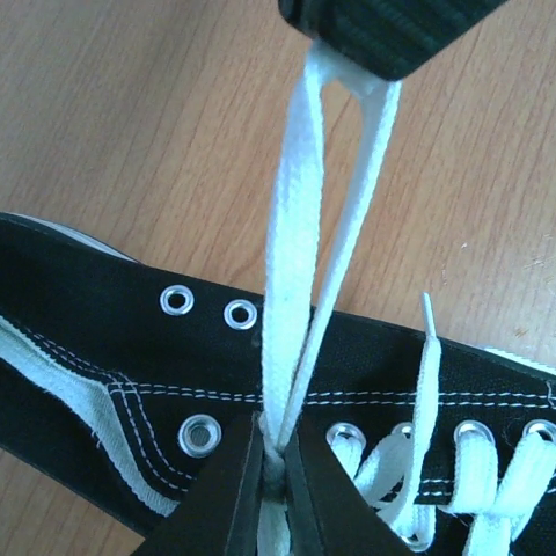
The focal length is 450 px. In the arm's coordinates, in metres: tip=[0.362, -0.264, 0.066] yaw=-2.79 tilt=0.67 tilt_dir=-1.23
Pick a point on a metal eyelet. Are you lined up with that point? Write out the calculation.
Metal eyelet: at (199, 433)
Going straight down, the gripper lands at: (274, 443)
Error right in the picture ~ -0.018 m
Error up in the picture ~ 0.001 m
Picture right, in the arm's axes = (cos(yaw), sin(yaw)) = (cos(-2.79), sin(-2.79)) = (-0.939, -0.344)
Picture up, in the arm's axes = (-sin(yaw), cos(yaw)) = (0.344, -0.939)
Move = error right * picture right + error up * picture up = -0.018 * (-0.939, -0.344) + 0.001 * (0.344, -0.939) = (0.017, 0.005) m
Goal = tip + move = (0.362, -0.264) + (0.017, 0.005) = (0.379, -0.259) m
Distance to move = sqrt(0.017**2 + 0.005**2) = 0.018 m
Lined up (within 0.02 m)? 0.018 < 0.02, so yes
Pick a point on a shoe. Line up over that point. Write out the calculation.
Shoe: at (107, 367)
Going straight down, the gripper lands at: (274, 443)
Error right in the picture ~ -0.042 m
Error up in the picture ~ 0.016 m
Picture right, in the arm's axes = (cos(yaw), sin(yaw)) = (cos(-2.79), sin(-2.79)) = (-0.939, -0.344)
Picture up, in the arm's axes = (-sin(yaw), cos(yaw)) = (0.344, -0.939)
Move = error right * picture right + error up * picture up = -0.042 * (-0.939, -0.344) + 0.016 * (0.344, -0.939) = (0.045, -0.001) m
Goal = tip + move = (0.362, -0.264) + (0.045, -0.001) = (0.407, -0.265) m
Distance to move = sqrt(0.045**2 + (-0.001)**2) = 0.045 m
Lined up before moving (within 0.02 m)? 0.045 >= 0.02, so no
